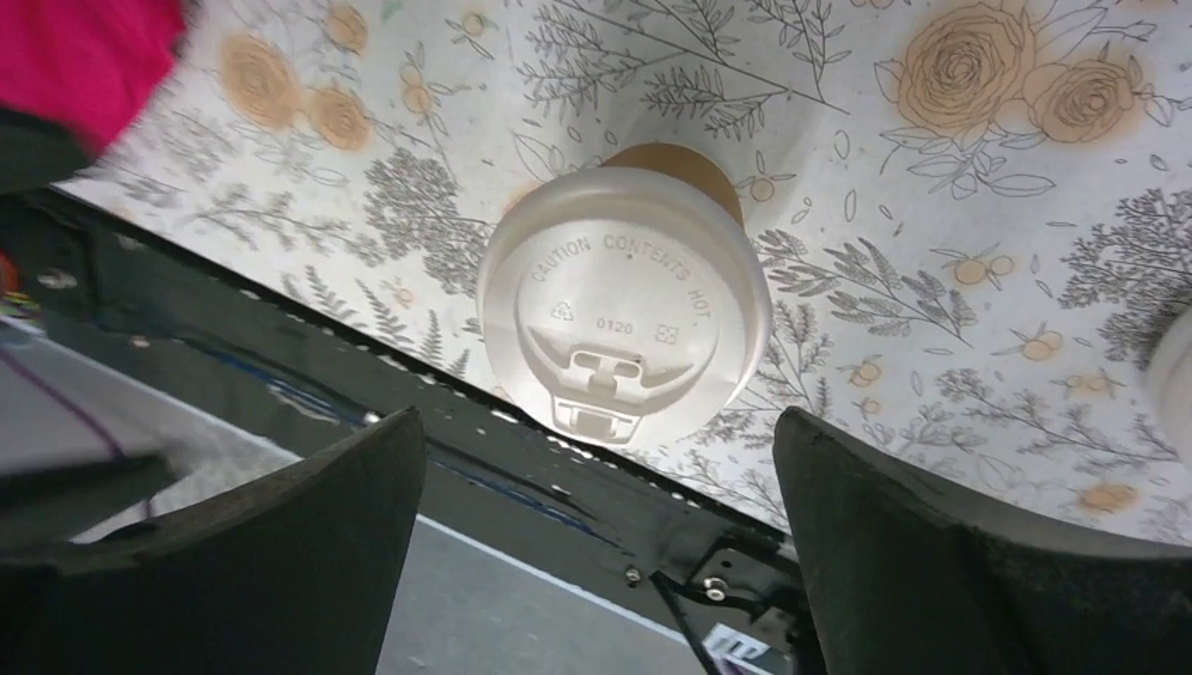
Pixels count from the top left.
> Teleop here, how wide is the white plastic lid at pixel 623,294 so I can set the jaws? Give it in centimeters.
It's about 8.4 centimeters across.
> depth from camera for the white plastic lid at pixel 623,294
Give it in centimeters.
16.7 centimeters.
